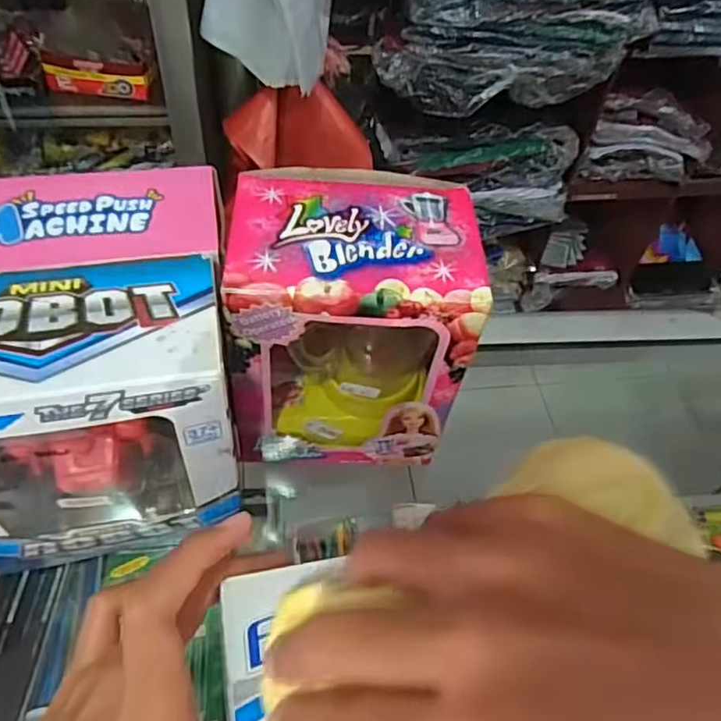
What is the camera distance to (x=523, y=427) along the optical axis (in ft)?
5.519

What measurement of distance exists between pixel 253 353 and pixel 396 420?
88mm

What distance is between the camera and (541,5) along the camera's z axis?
0.875m

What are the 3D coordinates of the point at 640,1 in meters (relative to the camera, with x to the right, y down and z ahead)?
(0.413, -0.530, 0.887)

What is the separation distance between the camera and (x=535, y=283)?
1456 millimetres

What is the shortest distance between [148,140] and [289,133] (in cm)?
34.2

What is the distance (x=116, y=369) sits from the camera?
211 mm

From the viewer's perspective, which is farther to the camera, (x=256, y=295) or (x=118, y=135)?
(x=118, y=135)

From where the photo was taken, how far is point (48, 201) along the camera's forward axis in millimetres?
263

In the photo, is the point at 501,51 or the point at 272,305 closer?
the point at 272,305

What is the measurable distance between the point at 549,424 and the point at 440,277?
148.1 cm

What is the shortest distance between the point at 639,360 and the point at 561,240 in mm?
532

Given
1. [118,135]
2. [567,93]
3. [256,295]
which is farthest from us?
[118,135]

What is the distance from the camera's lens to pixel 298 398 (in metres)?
0.345

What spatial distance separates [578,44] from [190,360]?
3.082 feet

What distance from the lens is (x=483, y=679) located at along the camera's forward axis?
135 mm

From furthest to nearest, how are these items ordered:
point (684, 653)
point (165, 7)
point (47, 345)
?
point (165, 7)
point (47, 345)
point (684, 653)

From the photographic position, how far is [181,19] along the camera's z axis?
0.771m

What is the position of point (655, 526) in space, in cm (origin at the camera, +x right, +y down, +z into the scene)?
(9.0, 5.0, 19.4)

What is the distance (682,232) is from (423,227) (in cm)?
151.4

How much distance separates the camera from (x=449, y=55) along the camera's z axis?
90.9 centimetres

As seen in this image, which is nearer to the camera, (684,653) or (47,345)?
(684,653)

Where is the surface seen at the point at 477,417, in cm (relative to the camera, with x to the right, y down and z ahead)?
(32.1, 15.4, 173.2)
